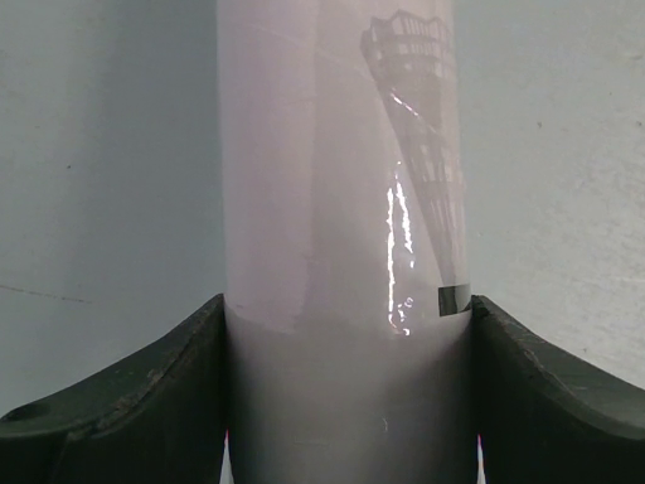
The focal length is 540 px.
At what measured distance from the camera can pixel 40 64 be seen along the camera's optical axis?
0.727 feet

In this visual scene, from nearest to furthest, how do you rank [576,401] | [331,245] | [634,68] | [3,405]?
[576,401] → [331,245] → [634,68] → [3,405]

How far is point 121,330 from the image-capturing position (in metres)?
0.228

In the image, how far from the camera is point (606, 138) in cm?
21.0

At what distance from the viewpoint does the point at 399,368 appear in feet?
0.355

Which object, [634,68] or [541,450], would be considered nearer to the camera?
[541,450]

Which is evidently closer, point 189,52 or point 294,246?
point 294,246

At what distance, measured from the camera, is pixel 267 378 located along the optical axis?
11.3 cm

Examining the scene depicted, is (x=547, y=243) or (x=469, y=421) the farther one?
(x=547, y=243)

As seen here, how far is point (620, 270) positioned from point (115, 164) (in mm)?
210

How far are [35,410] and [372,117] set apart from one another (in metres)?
0.077

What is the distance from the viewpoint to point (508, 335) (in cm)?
10.8

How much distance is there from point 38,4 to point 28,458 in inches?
8.57

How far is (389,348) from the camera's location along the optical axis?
0.108 metres

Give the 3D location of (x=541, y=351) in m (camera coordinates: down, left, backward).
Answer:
(0.021, -0.041, -0.100)

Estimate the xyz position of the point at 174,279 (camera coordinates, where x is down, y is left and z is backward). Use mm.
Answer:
(15, 60, -225)

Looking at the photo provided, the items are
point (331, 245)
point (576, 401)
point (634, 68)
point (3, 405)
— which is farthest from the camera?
point (3, 405)

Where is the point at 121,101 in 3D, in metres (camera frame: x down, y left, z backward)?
(-0.056, 0.079, -0.221)

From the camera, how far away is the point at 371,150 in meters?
0.109

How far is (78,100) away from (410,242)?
17.0 centimetres

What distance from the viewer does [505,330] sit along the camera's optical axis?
110 millimetres

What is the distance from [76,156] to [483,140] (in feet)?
0.536

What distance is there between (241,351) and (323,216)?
0.117ft
